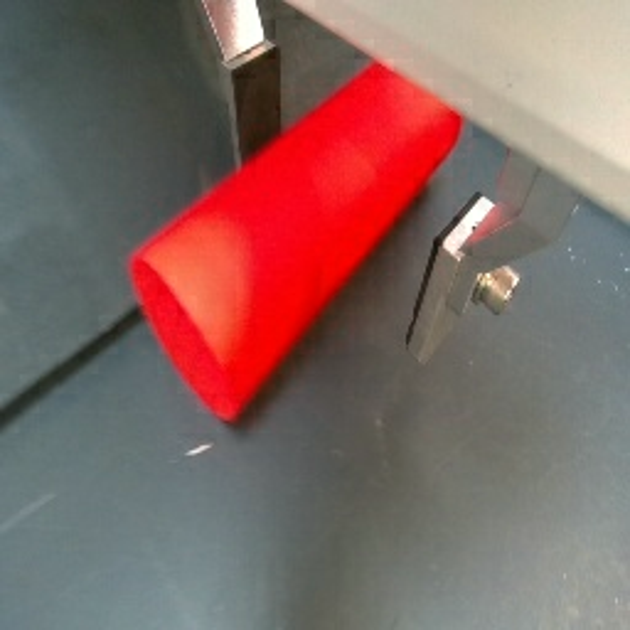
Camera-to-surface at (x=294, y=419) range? The camera is separated from the surface at (x=294, y=419) by 14.0 centimetres.
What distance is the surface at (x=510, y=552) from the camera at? From where the picture was taken, the surface at (x=510, y=552) is about 12.0 centimetres away.
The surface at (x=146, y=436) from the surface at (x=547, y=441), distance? In the real scene, the surface at (x=146, y=436) and the surface at (x=547, y=441) are separated by 14.3 centimetres, point to point.
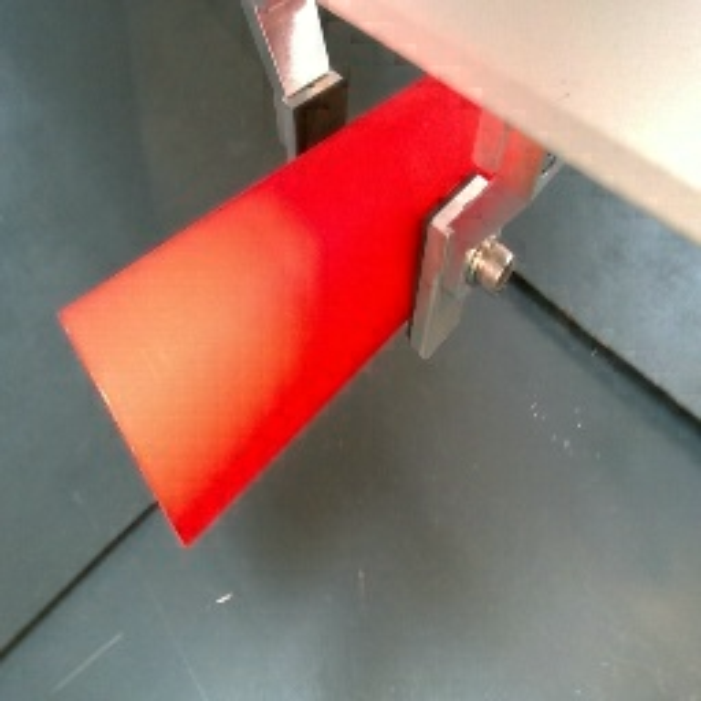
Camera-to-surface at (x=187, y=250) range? The camera is separated from the surface at (x=187, y=250) by 10.9 centimetres.
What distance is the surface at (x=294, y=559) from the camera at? From where the picture was taken, the surface at (x=294, y=559) is about 20.8 centimetres away.
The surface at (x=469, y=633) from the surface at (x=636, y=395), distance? In the real scene, the surface at (x=469, y=633) and the surface at (x=636, y=395) are separated by 14.9 centimetres, point to point.
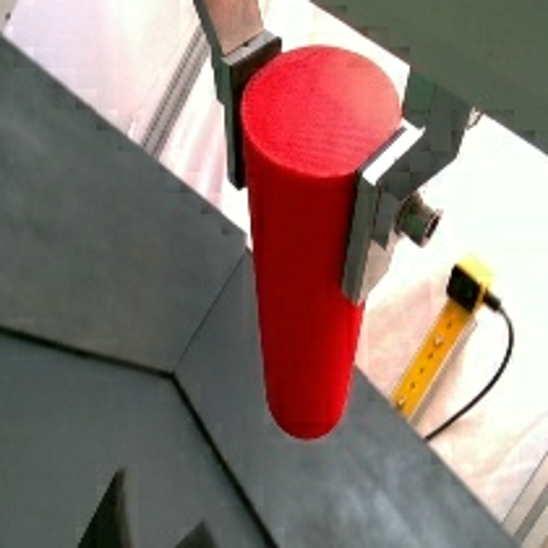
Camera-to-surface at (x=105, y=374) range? The camera is separated from the surface at (x=105, y=374) by 43.3 centimetres.
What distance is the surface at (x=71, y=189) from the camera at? From where the picture was taken, the surface at (x=71, y=189) is about 43.4 centimetres away.
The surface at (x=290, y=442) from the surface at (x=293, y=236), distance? In the real scene, the surface at (x=290, y=442) and the surface at (x=293, y=236) are separated by 37.6 centimetres, point to point.
